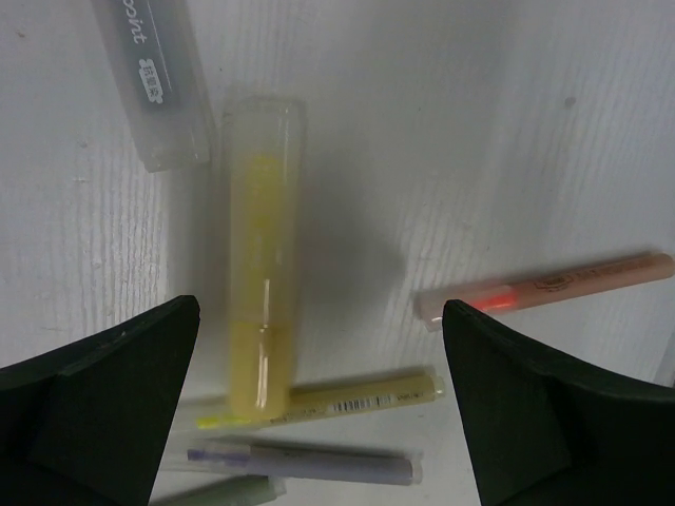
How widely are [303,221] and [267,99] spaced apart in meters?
0.04

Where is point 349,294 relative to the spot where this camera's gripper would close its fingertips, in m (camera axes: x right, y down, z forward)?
(0.012, -0.003, 0.018)

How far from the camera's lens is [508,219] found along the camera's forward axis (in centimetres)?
16.9

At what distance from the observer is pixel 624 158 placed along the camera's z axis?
0.17m

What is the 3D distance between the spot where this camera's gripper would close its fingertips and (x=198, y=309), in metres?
0.04

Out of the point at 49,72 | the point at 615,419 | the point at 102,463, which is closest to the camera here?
the point at 615,419

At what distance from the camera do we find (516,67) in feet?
0.50

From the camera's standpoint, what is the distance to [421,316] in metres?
0.17

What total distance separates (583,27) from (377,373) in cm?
15.8

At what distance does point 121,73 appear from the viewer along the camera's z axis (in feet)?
0.44

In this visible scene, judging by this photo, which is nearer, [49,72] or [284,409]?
[49,72]

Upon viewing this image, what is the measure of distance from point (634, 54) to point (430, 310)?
0.13 metres

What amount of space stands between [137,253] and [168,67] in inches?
2.57

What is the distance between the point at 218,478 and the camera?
182mm

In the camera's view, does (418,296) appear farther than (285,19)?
Yes

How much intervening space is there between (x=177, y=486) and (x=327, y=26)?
195 mm

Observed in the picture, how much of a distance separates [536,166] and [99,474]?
175 mm

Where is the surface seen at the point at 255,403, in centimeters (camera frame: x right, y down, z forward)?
(-3.0, 5.6, 16.0)

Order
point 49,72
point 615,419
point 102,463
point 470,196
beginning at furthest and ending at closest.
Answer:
1. point 470,196
2. point 49,72
3. point 102,463
4. point 615,419

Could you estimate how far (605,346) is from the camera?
0.644 ft

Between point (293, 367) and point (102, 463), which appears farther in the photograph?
point (293, 367)

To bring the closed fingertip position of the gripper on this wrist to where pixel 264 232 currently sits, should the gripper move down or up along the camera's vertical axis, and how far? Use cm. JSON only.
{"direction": "up", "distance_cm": 2.7}

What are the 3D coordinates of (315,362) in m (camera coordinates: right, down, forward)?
(-0.007, 0.043, 0.173)

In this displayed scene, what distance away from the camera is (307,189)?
0.15m

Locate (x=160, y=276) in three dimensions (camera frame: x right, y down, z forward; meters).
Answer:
(-0.064, 0.006, 0.153)

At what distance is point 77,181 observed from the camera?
5.52 inches

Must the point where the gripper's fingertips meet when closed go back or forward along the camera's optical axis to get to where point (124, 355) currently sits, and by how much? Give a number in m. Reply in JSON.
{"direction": "back", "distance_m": 0.051}
